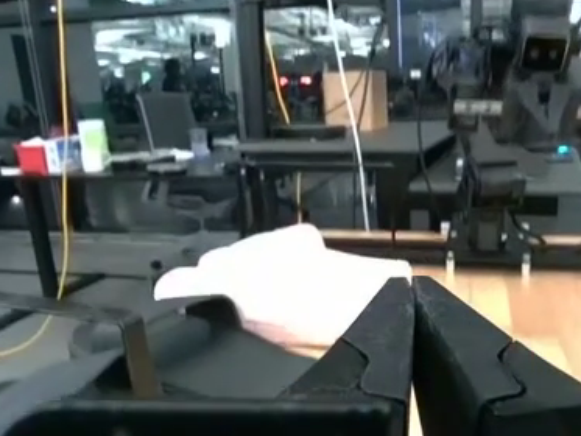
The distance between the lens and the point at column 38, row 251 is 2.9 meters.
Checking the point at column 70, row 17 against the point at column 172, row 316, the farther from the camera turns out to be the point at column 70, row 17.
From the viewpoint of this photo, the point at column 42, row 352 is 2.4 meters away.
